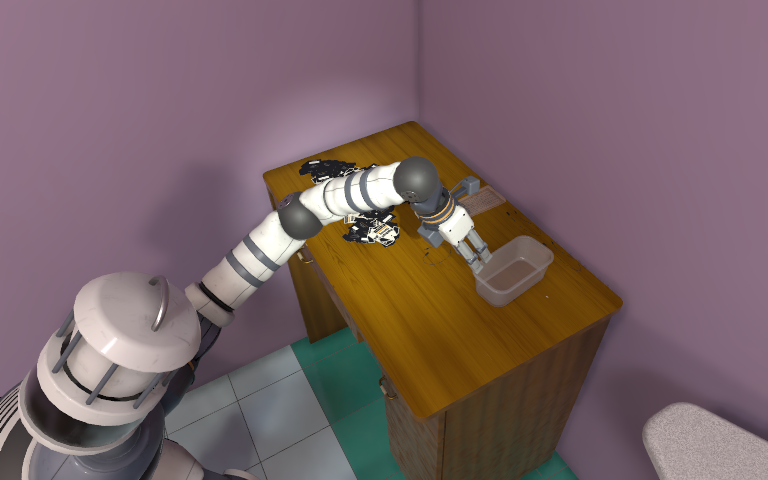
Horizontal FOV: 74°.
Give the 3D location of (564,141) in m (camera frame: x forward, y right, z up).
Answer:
(0.998, 0.352, 0.192)

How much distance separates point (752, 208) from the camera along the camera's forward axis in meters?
0.71

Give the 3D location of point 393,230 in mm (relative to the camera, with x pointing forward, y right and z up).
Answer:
(1161, 22, 22)

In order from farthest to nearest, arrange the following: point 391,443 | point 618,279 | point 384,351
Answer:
point 391,443 → point 618,279 → point 384,351

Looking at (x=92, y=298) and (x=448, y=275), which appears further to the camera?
(x=448, y=275)

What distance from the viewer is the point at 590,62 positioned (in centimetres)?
86.9

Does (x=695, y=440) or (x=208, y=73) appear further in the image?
(x=208, y=73)

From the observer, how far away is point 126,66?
3.404 ft

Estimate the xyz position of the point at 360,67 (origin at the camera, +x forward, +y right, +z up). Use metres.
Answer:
(1.304, -0.060, 0.439)

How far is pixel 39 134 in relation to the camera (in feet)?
3.40

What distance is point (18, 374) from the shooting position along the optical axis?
1361 millimetres

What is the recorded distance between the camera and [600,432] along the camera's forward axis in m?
1.28

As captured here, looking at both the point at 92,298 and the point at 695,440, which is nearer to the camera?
the point at 92,298

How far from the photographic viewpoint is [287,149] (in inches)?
52.99

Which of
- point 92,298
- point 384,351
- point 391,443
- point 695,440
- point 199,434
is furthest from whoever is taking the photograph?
point 199,434

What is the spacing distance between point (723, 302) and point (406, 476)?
95.6 centimetres

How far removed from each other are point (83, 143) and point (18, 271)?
0.36 metres

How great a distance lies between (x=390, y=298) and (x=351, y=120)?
0.58 m

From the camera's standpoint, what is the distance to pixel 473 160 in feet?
4.34

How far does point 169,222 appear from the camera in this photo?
4.283ft

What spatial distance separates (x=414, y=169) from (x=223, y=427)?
127.3cm

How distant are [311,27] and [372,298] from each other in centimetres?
64.1

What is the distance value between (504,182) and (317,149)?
50.9 centimetres
